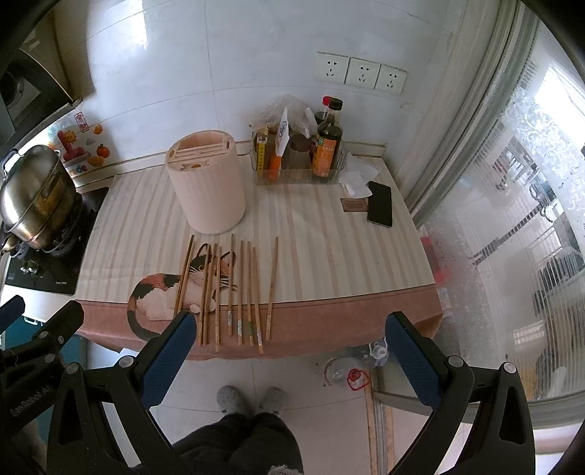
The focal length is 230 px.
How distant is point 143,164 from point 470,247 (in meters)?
1.08

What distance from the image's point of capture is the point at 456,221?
559 mm

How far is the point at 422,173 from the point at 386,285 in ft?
1.38

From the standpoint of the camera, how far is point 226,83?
0.45m

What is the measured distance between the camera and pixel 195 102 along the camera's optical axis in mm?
484

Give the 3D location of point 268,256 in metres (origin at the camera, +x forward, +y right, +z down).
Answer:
(0.507, -0.055, 0.018)

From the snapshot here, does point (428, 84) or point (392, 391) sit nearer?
point (428, 84)

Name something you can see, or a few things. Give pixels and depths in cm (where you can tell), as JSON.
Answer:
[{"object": "holder", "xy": [208, 186], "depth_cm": 39.0}, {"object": "window", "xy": [512, 183]}, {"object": "phone", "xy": [380, 202], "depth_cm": 60.7}]

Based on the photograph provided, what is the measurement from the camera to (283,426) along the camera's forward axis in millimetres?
619

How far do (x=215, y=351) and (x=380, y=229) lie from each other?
503 mm

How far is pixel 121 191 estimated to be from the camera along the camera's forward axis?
57.1cm

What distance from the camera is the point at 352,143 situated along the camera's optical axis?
68.5cm

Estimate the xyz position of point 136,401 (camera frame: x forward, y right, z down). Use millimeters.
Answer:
(46, -50, 49)

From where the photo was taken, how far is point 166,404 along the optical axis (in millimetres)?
882

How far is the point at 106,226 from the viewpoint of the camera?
50.4 cm

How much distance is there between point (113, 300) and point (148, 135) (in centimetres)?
49.9

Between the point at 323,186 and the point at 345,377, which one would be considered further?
the point at 345,377
